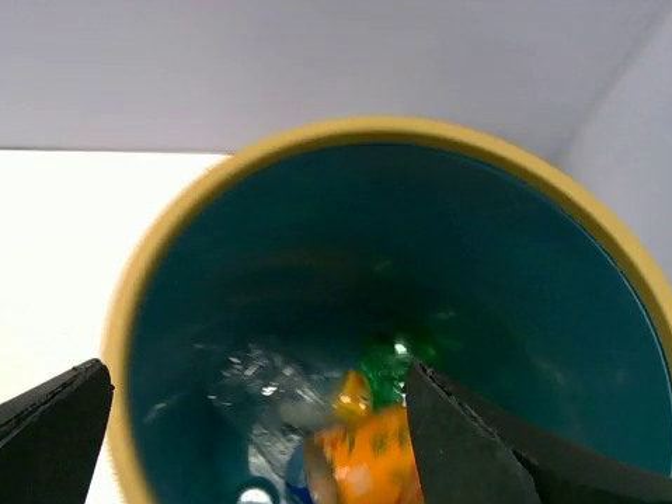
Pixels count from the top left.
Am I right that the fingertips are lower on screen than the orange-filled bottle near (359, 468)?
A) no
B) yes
A
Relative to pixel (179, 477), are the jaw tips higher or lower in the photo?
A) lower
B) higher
B
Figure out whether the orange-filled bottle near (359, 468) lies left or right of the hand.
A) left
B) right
B
